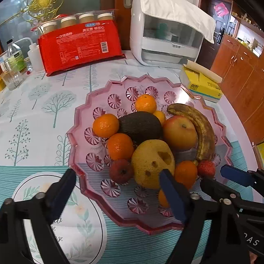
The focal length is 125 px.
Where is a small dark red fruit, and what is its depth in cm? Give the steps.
Position in the image: (121, 171)
Edges: (110, 166), (133, 177)
Size in the image = sqrt((133 - 110)^2 + (177 - 166)^2) = 25 px
True size: about 3.3 cm
Depth = focal length * true size / size in the image = 125 * 3.3 / 25 = 16.5 cm
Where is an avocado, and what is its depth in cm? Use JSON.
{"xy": [140, 126], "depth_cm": 19.2}
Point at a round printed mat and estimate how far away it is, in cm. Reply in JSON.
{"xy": [67, 219], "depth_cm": 16.4}
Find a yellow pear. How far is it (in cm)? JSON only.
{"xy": [152, 162], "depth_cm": 14.6}
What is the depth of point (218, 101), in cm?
31.5
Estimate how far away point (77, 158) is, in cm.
14.8
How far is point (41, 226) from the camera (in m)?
0.045
